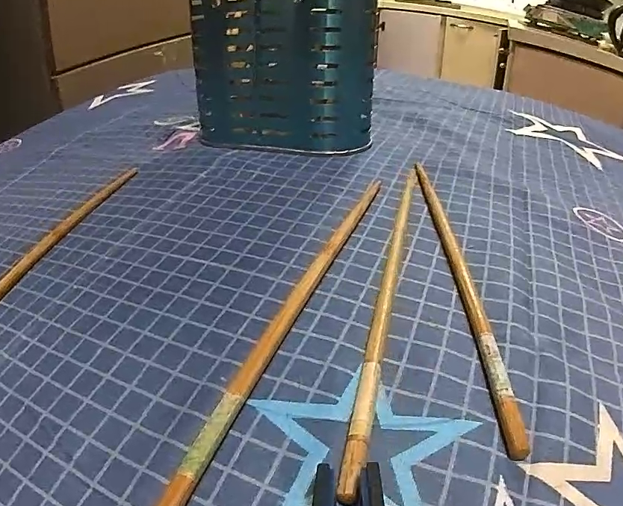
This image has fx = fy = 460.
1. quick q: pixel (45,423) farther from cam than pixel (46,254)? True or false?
false
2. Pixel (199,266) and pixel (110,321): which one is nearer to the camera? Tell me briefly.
Between pixel (199,266) and pixel (110,321), the one that comes first in depth is pixel (110,321).
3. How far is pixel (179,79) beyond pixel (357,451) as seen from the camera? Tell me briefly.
From the viewpoint, pixel (179,79) is farther than pixel (357,451) by approximately 553 mm.
